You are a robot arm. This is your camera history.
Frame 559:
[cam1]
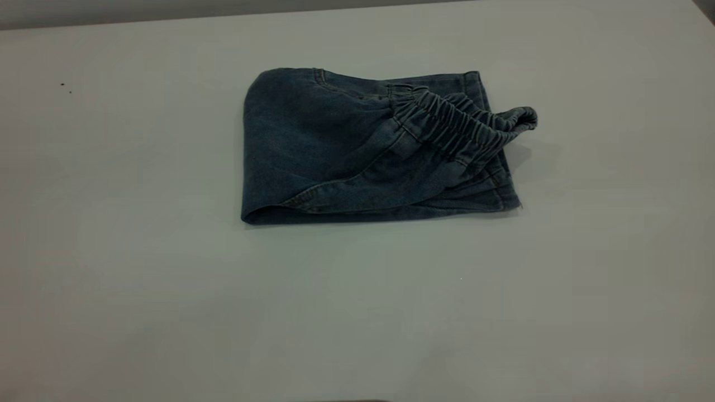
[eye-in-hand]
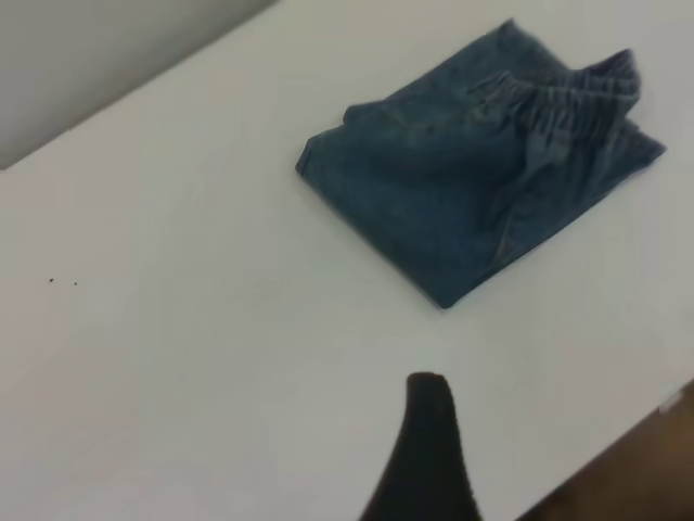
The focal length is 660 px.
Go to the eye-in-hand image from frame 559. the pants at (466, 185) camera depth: 0.627m.
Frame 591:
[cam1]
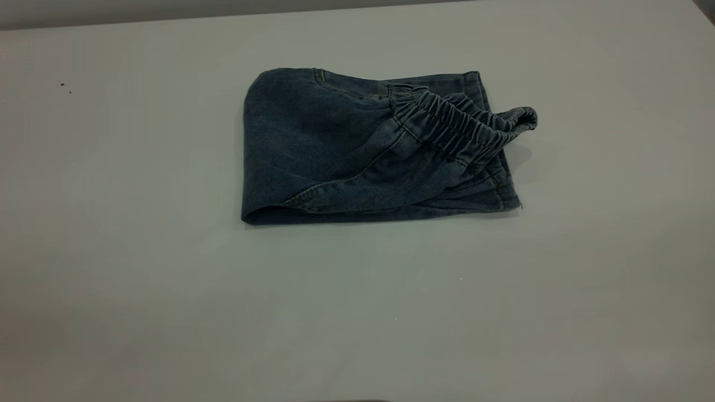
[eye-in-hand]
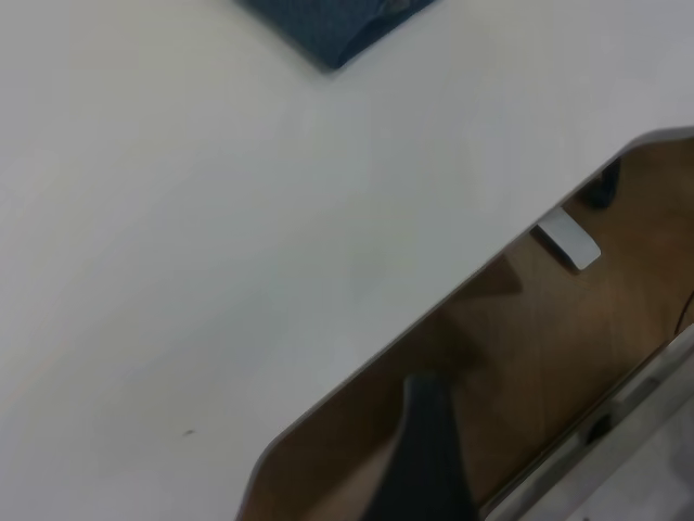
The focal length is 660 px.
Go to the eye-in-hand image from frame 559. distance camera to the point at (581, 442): 0.557m.
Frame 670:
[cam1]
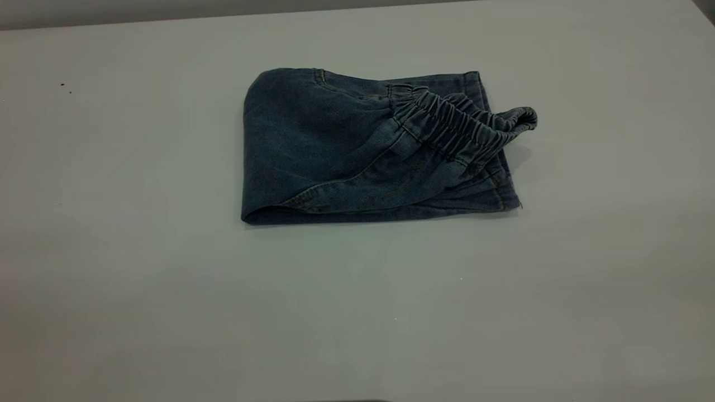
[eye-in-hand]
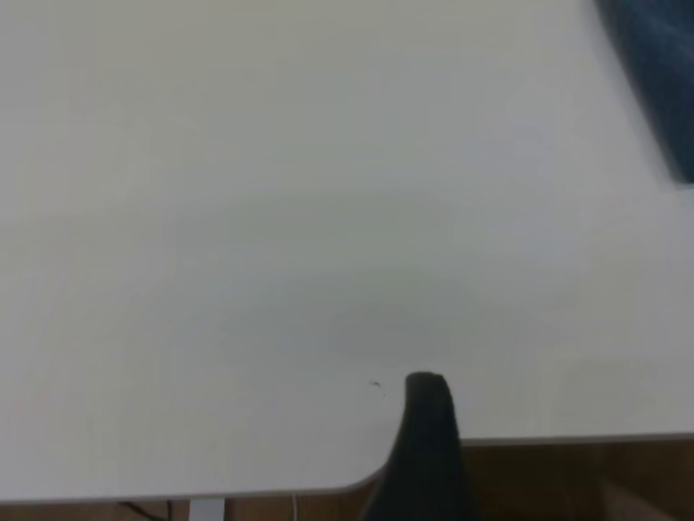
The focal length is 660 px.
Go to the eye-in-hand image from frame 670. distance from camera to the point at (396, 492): 0.086m.
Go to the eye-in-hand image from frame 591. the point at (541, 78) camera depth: 0.510m.
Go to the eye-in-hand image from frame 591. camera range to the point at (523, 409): 1.260m.
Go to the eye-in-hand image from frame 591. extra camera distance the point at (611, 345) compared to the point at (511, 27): 0.794m.
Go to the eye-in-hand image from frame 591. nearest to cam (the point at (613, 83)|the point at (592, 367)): The point at (613, 83).
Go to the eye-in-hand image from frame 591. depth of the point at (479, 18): 0.525m.
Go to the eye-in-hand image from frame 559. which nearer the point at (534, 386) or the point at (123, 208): The point at (534, 386).
